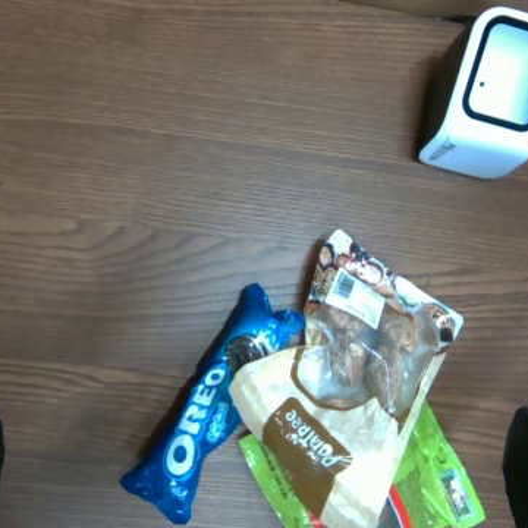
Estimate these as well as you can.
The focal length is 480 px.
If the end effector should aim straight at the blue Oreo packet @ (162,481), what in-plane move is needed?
Left 6.4cm, then down 23.3cm
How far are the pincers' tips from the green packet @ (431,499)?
38.1cm
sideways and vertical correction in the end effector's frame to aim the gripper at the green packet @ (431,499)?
Right 15.7cm, then down 28.2cm
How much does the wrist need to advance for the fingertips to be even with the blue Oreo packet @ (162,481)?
18.0cm
